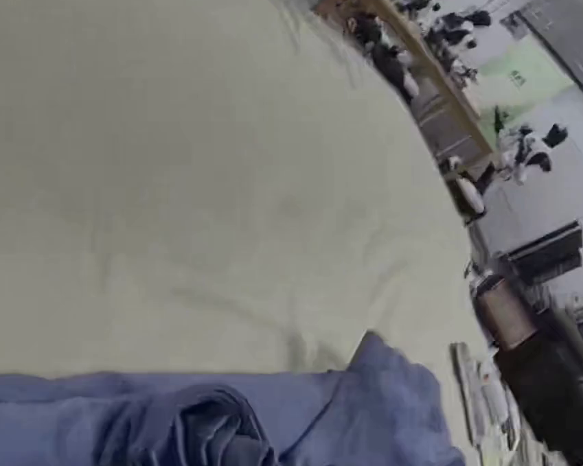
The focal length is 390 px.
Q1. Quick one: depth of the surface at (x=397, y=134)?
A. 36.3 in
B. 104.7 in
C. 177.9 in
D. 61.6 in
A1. A.

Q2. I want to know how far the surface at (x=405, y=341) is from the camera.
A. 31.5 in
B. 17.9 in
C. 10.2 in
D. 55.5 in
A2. B.

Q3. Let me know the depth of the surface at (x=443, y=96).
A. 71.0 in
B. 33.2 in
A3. A.

